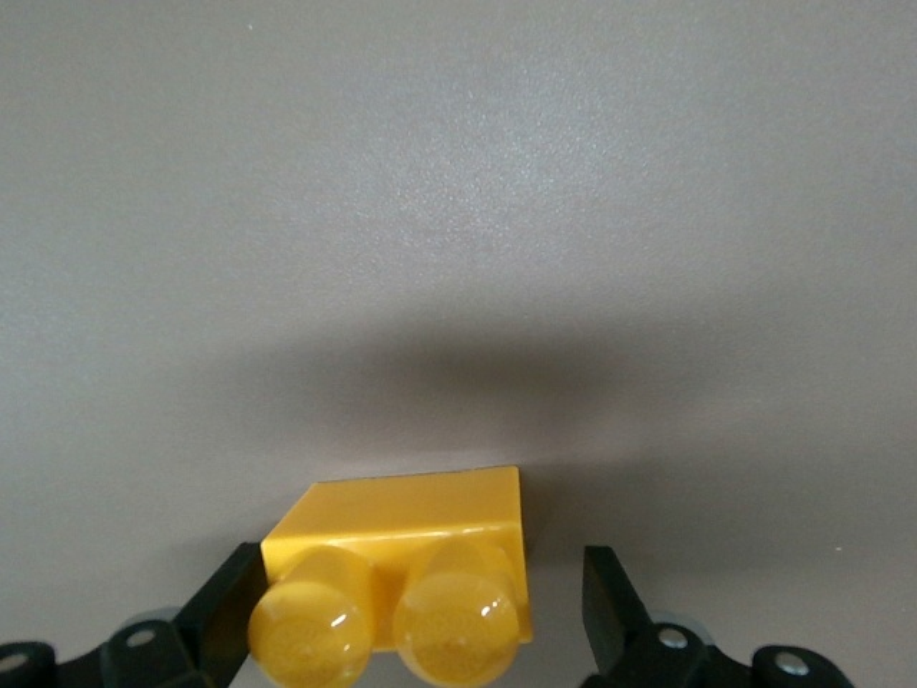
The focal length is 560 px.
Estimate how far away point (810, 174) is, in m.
0.146
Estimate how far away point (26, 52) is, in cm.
15.3
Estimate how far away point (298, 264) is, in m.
0.157
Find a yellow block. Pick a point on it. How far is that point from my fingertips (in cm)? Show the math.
Where the fingertips would meet: pixel (428, 560), depth ≈ 16.4 cm
Yellow block: pixel (406, 565), depth ≈ 13.1 cm
Forward = object depth − fingertip depth = 13.1 − 16.4 = -3.3 cm
Right of the fingertips ≈ -0.3 cm
Down from the fingertips ≈ -1.1 cm
Straight-line distance = √(forward² + right² + down²) = √((-3.3)² + (-0.3)² + (-1.1)²) = 3.5 cm
